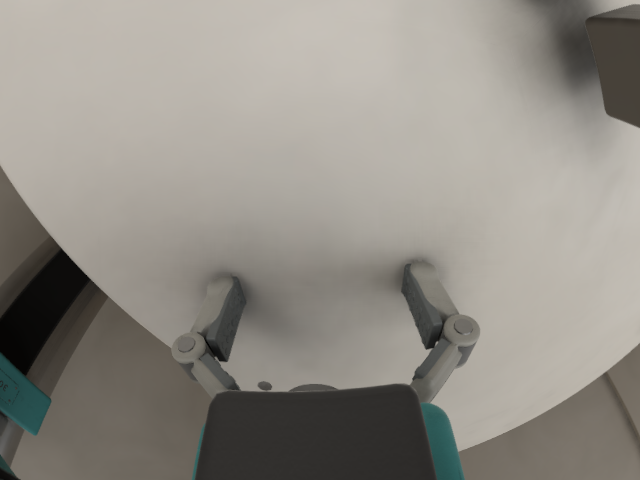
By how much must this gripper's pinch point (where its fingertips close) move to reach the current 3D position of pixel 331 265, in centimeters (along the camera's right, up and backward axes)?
(0.4, 0.8, 0.6)

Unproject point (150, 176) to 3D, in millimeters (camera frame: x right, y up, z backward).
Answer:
(-63, 24, -90)

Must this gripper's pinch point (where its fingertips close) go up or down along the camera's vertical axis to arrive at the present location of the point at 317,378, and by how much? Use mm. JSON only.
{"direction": "down", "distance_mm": 68}

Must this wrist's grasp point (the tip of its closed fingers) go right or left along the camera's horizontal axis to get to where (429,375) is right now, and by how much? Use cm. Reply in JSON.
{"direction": "right", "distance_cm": 3.0}

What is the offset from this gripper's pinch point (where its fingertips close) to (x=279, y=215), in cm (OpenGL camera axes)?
(-1.5, 2.7, 1.8)

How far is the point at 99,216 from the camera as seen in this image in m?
0.098

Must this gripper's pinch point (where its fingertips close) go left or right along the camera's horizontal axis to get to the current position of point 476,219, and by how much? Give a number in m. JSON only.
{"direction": "right", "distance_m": 0.063}

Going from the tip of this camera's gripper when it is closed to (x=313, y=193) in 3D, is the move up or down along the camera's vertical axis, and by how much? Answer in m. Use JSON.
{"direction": "up", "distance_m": 0.034}

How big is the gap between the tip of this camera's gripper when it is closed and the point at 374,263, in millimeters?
24

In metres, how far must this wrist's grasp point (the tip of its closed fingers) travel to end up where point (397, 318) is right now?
0.045

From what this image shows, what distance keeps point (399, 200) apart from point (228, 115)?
0.215 feet

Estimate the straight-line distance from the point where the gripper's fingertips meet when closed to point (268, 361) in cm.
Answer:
6.8

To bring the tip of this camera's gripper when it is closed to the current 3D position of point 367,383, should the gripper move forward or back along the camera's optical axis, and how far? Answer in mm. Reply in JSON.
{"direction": "forward", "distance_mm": 49}

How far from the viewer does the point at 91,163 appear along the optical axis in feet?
0.279

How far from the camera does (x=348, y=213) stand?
0.101 metres

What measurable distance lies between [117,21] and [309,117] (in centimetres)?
7.9

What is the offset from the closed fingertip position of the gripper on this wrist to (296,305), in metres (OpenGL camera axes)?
(-0.012, -0.012, -0.007)

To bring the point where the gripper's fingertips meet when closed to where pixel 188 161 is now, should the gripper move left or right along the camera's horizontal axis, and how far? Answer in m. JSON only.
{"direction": "left", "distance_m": 0.047}

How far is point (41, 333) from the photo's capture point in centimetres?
44.5

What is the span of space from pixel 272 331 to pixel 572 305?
0.667ft
